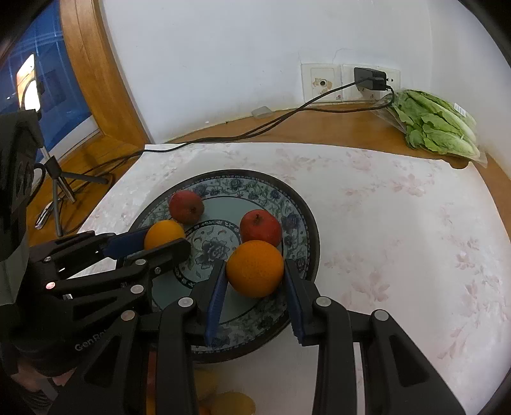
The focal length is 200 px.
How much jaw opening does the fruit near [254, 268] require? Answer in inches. 1.2 inches
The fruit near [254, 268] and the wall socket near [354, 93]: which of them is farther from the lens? The wall socket
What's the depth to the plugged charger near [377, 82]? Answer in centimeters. 25.2 centimeters
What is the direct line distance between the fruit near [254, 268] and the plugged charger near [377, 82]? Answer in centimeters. 38.4 centimeters
